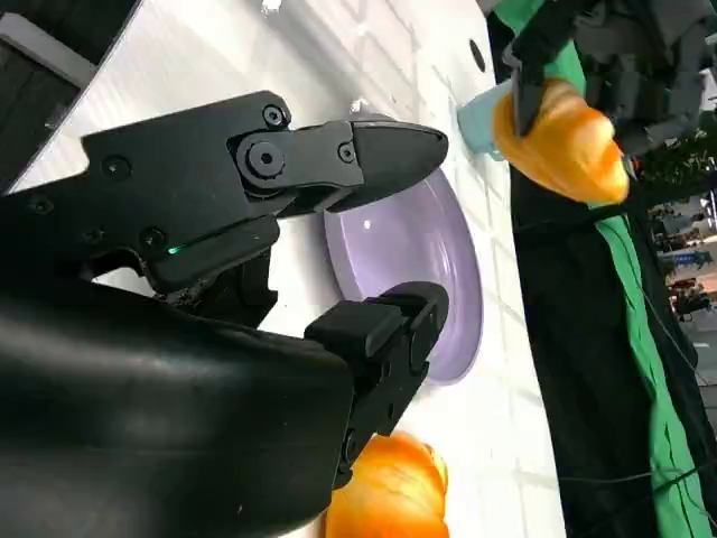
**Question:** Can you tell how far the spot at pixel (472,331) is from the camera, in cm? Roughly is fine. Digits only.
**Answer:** 38

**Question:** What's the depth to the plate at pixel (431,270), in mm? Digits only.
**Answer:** 387

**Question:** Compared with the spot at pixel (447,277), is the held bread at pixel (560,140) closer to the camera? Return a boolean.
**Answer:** true

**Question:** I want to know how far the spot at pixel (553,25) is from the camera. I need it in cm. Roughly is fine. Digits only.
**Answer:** 26

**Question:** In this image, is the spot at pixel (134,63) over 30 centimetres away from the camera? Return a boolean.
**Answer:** false

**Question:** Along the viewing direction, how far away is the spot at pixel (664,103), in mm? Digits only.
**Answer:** 261

